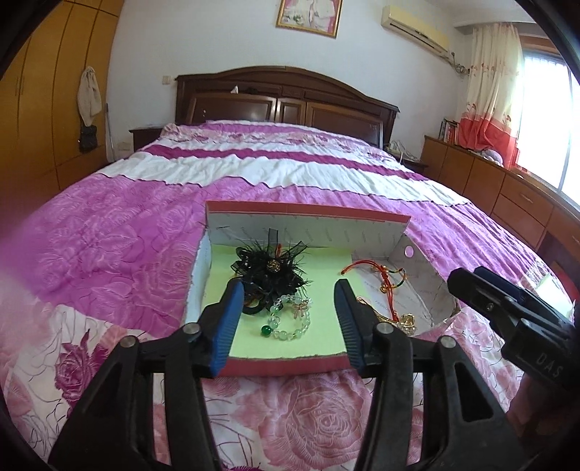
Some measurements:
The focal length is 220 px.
> Say the depth of pixel [229, 331].
about 86 millimetres
> What's the distance to the box at [218, 217] from the camera position?
about 246 millimetres
> What's the depth to pixel [192, 83]?
about 1491 millimetres
> From the viewpoint of this shot, is pixel [243, 104] under 990 millimetres away? (yes/no)
no
> which of pixel [222, 315] and pixel [191, 315] does the camera see from farther away
pixel [191, 315]
> Of pixel [372, 333] and pixel [307, 87], which has the smaller depth?
pixel [372, 333]
